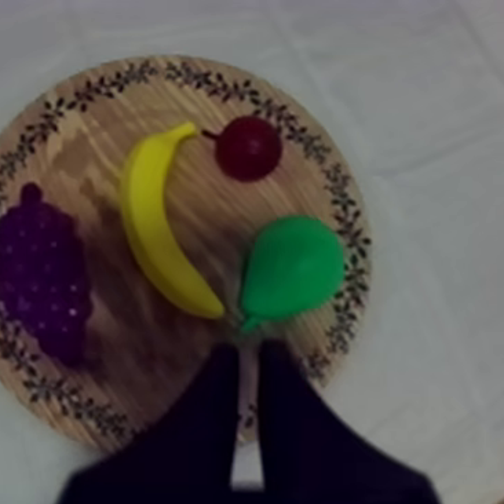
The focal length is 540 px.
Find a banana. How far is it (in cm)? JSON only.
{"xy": [170, 270], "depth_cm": 34.6}
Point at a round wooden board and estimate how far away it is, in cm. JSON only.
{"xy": [64, 146], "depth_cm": 37.4}
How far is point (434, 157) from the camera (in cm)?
44.7
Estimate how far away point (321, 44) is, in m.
0.441
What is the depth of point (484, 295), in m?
0.435
